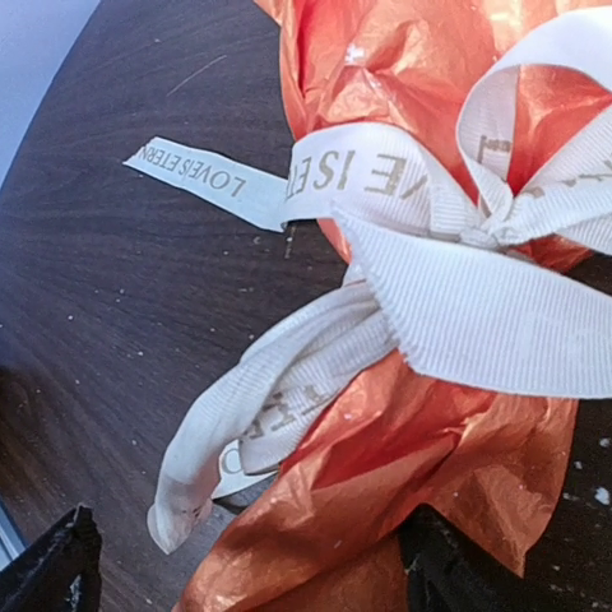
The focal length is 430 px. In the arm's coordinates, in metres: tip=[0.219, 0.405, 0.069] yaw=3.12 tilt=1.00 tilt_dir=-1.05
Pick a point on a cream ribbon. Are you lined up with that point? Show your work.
Cream ribbon: pixel (467, 223)
Spot straight below the gripper: (250, 534)
Error right in the picture ~ 0.060 m
Error up in the picture ~ 0.058 m
Picture right, in the arm's axes = (cos(yaw), sin(yaw)) = (cos(3.12), sin(3.12)) = (-1.000, 0.022)
Picture up, in the arm's axes = (-sin(yaw), cos(yaw)) = (-0.022, -1.000)
Move = error right * picture right + error up * picture up = 0.060 * (-1.000, 0.022) + 0.058 * (-0.022, -1.000) = (-0.061, -0.057) m
Target = tip + move = (0.219, 0.405) + (-0.061, -0.057) = (0.158, 0.348) m
Length of the move = sqrt((-0.061)**2 + (-0.057)**2) = 0.083 m
Lined up (within 0.02 m)? 0.083 >= 0.02, so no
